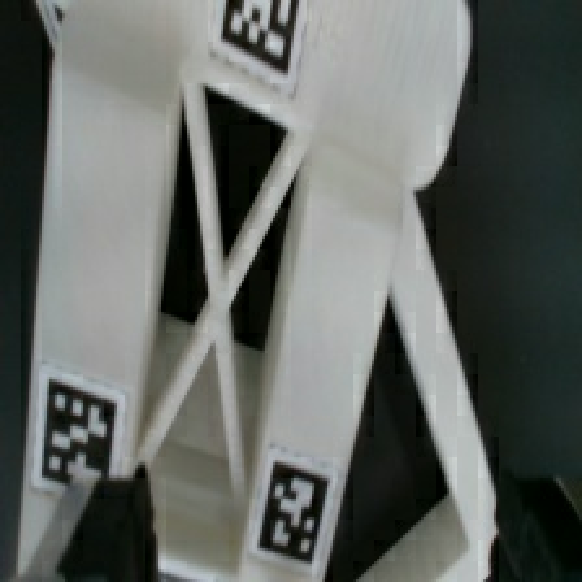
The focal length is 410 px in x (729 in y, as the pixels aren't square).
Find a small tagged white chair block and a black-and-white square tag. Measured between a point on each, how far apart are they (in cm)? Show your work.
Small tagged white chair block: pixel (365, 94), depth ≈ 12.1 cm
Black-and-white square tag: pixel (79, 422), depth ≈ 12.7 cm
Offset in the image plane ≈ 10.3 cm
Depth offset = 12.7 - 12.1 = 0.6 cm
Distance = √(offset in the image plane² + depth offset²) = √(10.3² + 0.6²) = 10.3 cm
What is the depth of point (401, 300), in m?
0.208
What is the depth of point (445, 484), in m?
0.272
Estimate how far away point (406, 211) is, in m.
0.197
